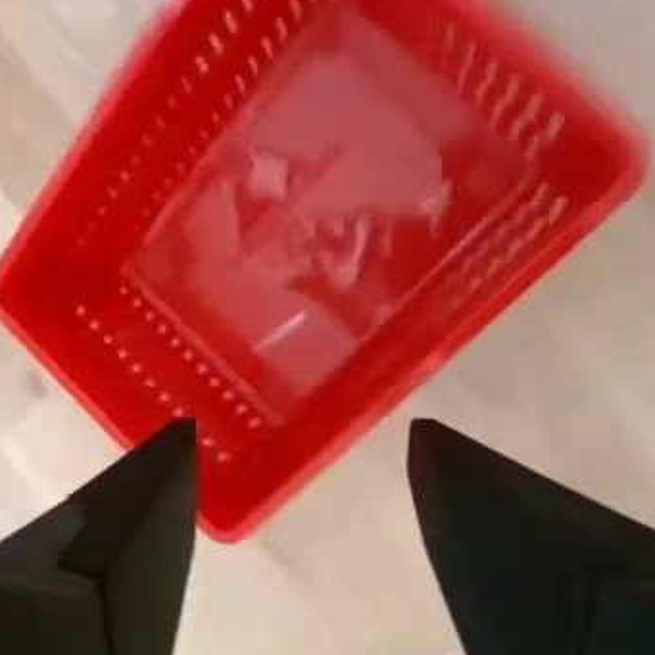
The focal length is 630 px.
- shift to point the fingers at the red basket near (346,162) (centimeters): right: 2, up: 4
- remaining end effector advance to the red basket near (346,162) (centimeters): 13
